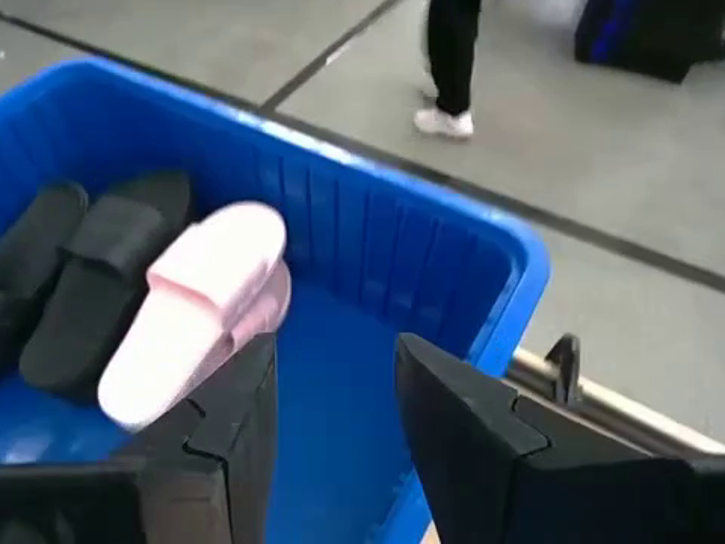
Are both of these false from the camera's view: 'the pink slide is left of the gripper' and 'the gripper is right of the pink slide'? No
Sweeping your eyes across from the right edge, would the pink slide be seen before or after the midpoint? After
